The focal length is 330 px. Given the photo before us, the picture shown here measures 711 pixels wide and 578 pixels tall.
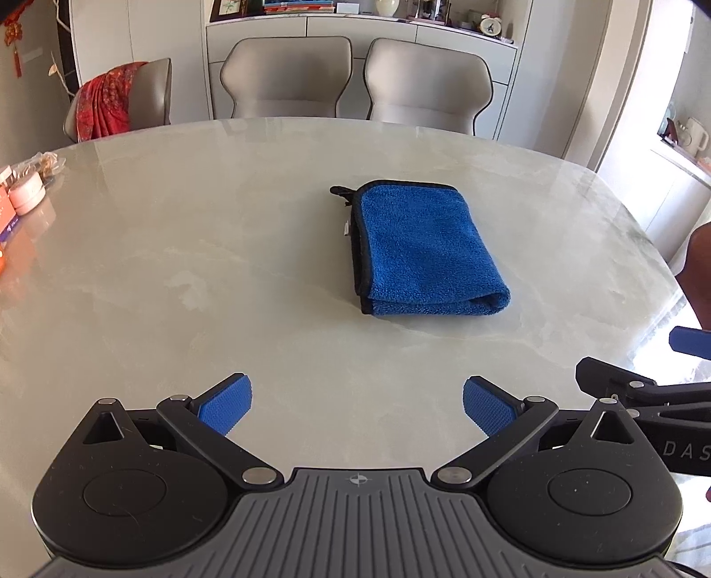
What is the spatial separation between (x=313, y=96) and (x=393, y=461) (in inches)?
45.04

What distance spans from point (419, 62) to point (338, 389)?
3.755 ft

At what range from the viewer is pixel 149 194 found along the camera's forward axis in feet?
1.350

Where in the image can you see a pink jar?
(26, 190)

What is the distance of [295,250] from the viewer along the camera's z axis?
35.1 centimetres

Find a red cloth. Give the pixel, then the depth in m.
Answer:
(106, 104), 0.727 m

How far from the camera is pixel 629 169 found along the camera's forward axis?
40.45 inches

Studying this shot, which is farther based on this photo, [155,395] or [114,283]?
[114,283]

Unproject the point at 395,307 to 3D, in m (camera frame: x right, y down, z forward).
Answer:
(0.033, 0.006, 0.287)

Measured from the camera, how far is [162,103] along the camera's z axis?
2.516ft

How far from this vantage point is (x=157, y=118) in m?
0.792

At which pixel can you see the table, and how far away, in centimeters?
(177, 276), 31.6 centimeters

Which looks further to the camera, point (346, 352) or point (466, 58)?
point (466, 58)

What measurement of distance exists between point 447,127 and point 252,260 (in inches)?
40.82

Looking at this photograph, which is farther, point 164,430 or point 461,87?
point 461,87

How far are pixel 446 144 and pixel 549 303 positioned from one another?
0.382 m

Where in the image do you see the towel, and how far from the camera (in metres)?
(422, 248), 0.327 metres

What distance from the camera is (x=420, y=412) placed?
0.243 metres

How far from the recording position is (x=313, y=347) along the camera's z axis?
0.278 metres

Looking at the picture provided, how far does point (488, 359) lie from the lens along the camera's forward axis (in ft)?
0.901

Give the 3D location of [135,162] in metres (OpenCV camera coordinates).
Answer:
(-0.411, -0.256, 0.477)
